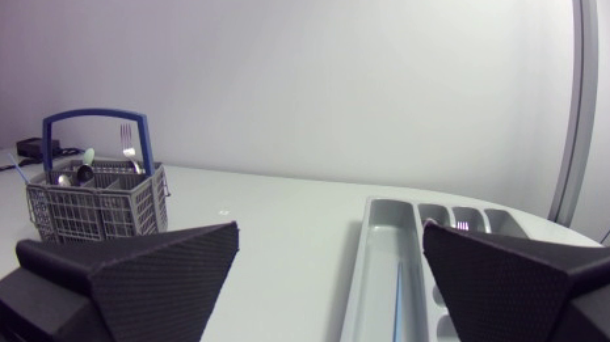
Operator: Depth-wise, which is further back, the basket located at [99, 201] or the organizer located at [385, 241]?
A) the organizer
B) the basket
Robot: A
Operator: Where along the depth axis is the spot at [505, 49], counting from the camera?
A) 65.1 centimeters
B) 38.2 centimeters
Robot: A
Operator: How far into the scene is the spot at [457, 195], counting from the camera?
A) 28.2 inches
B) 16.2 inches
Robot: A
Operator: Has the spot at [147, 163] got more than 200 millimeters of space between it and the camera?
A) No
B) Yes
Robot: B
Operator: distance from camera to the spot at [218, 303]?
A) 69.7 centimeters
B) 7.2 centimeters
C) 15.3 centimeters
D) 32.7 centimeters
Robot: D
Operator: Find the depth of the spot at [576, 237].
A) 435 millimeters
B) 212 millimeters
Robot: A
